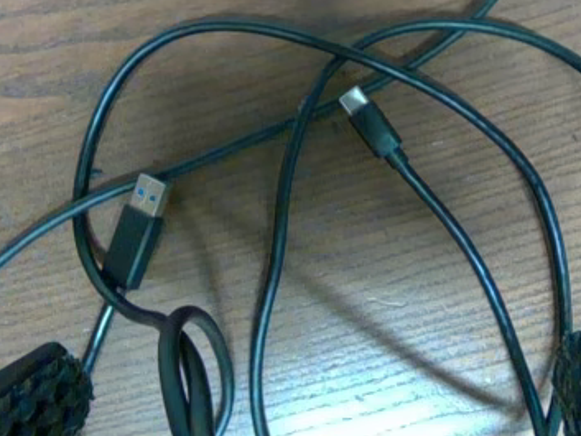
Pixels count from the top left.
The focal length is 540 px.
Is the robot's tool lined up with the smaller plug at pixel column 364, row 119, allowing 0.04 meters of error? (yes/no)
Yes
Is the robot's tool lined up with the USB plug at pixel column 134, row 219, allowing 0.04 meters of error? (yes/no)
No
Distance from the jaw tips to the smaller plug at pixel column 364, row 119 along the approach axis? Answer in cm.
Approx. 10.0 centimeters
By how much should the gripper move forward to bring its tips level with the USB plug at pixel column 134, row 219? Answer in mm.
Approx. 87 millimeters
